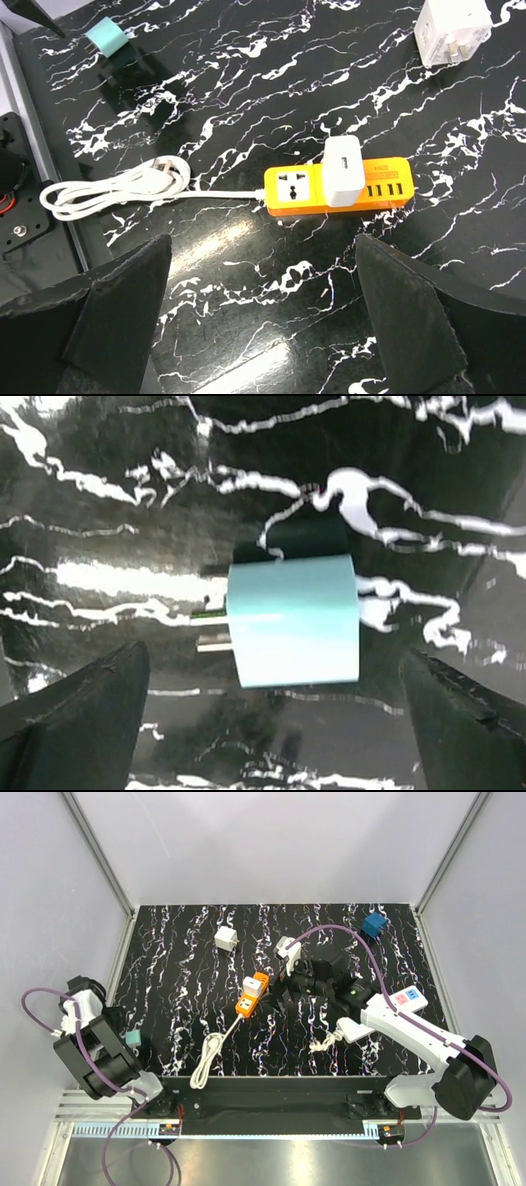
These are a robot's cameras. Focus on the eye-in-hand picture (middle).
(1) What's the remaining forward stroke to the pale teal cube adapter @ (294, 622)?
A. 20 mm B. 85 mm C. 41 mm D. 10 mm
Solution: A
